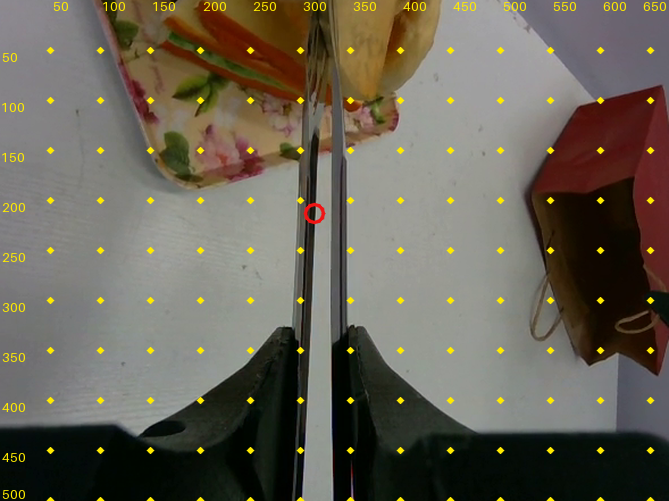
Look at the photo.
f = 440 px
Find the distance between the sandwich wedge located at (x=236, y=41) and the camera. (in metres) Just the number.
0.234
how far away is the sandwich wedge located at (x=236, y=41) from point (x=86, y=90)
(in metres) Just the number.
0.080
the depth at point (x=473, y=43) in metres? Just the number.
0.478
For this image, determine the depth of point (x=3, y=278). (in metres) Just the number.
0.206
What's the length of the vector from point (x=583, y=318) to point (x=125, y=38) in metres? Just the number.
0.683
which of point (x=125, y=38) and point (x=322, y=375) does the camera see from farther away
point (x=322, y=375)
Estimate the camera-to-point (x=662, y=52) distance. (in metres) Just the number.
0.629
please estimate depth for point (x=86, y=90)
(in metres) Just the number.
0.229
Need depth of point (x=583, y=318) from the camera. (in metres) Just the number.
0.659
